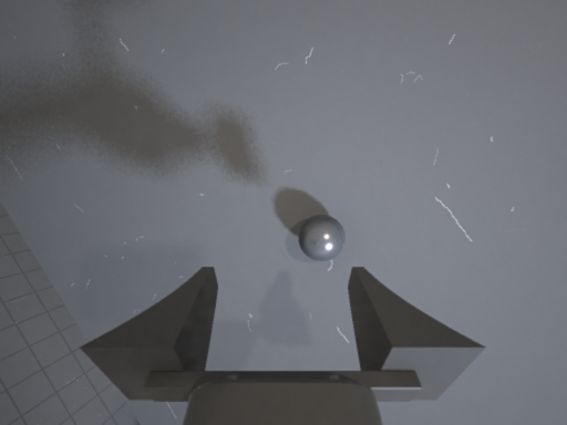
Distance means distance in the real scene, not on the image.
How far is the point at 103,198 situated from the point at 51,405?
355mm

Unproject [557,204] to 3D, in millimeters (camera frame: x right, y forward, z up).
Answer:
(198, 182, 6)

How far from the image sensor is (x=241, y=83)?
0.797 feet

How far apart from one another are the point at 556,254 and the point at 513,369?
3.83 inches

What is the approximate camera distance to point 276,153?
0.240 metres

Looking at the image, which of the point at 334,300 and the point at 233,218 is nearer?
the point at 334,300

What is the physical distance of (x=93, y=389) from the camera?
0.440m

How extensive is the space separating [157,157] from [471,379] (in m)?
0.365

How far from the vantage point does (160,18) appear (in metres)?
0.262

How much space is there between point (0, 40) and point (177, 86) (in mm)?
293

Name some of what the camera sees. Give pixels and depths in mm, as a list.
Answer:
- ball (321, 238): 195 mm

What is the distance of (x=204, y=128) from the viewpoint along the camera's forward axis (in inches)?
10.23

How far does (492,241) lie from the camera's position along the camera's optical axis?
0.643 feet

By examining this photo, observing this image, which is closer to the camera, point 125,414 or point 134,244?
point 134,244

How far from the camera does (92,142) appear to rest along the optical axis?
30.7 cm

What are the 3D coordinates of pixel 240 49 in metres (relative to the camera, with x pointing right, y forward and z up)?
(-0.041, 0.240, 0.156)

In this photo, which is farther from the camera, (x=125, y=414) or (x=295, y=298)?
(x=125, y=414)

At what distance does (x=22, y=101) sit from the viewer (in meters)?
0.335
